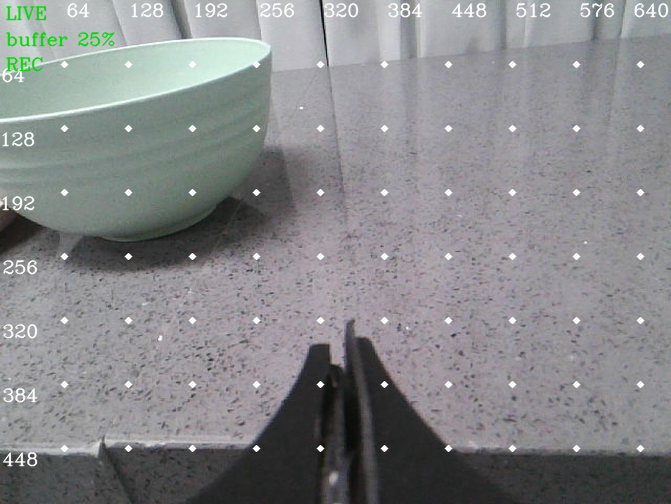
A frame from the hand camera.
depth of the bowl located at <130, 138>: 25 centimeters
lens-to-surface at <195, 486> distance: 20 centimeters
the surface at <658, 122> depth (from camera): 41 centimeters
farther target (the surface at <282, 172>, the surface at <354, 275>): the surface at <282, 172>
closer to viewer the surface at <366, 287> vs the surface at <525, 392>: the surface at <525, 392>
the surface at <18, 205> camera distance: 28 centimeters
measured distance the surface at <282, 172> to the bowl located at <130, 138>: 17 centimeters
